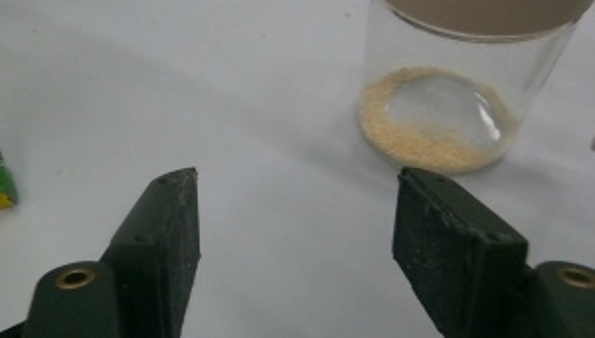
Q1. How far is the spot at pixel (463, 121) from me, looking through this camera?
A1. Roughly 18.8 centimetres.

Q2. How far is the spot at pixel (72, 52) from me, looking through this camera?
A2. Roughly 28.5 centimetres.

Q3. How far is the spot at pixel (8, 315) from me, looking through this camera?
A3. Roughly 17.1 centimetres.

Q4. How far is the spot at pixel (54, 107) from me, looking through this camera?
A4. Roughly 25.1 centimetres.

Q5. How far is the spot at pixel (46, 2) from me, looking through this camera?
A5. Roughly 32.9 centimetres.

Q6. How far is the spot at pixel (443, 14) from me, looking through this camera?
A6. Roughly 14.9 centimetres.

